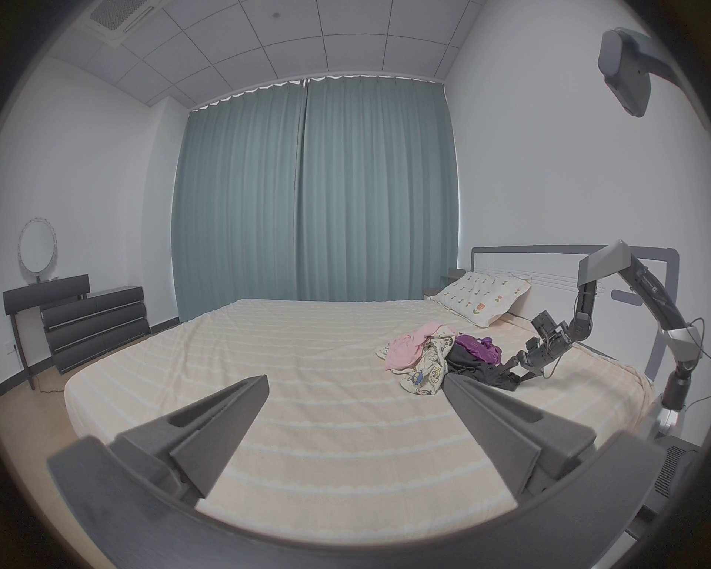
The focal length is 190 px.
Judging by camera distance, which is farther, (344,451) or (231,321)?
(231,321)

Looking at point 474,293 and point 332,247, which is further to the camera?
point 332,247

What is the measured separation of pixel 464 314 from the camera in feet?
3.464

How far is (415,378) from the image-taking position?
487 mm

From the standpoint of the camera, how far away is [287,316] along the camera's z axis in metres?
1.133

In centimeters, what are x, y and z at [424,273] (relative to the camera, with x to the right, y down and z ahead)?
(71.3, -11.5, 190.1)

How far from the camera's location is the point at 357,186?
1.752 m

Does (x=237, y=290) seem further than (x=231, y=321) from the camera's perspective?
Yes

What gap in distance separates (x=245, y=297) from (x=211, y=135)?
2069 mm

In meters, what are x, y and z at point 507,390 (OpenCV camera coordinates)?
(0.441, 0.308, 0.420)

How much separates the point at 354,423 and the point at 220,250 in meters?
2.210

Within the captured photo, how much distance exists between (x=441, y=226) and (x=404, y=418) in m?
1.848

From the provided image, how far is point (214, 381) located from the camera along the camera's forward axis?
0.468 metres

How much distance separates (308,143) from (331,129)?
11.09 inches

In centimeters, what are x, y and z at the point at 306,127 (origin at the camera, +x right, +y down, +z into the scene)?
(-50.8, -164.5, 164.4)

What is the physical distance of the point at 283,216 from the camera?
1795 millimetres

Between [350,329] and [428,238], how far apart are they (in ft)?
4.455

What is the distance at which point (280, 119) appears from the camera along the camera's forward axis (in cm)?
162.3

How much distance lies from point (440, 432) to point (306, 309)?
112.0 centimetres

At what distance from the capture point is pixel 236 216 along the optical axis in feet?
5.905

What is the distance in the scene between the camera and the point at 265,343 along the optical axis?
0.766 m

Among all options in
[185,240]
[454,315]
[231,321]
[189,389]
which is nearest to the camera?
[189,389]

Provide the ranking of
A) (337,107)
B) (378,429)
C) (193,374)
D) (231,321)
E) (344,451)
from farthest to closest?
(337,107) > (231,321) > (193,374) > (378,429) > (344,451)
